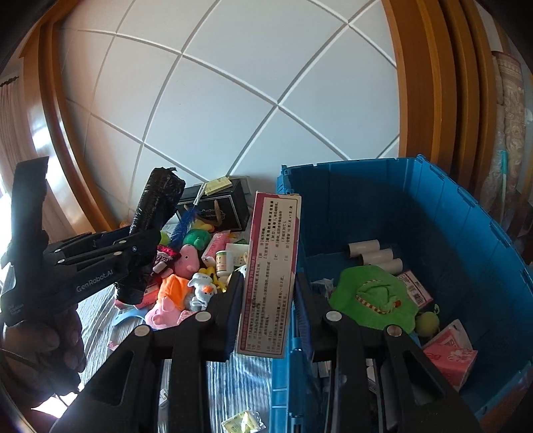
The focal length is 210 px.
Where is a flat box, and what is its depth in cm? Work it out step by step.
Position in the image: (271, 273)
Endpoints: (247, 272), (294, 278)
Size in the image = sqrt((294 - 247)**2 + (278 - 272)**2) = 47 px
Real size ~ 2.7 cm
Distance = focal length * real size / size in the image = 210 * 2.7 / 47 = 12.1 cm
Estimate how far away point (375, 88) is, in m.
0.480
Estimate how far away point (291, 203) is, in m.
0.126
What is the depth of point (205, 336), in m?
0.067
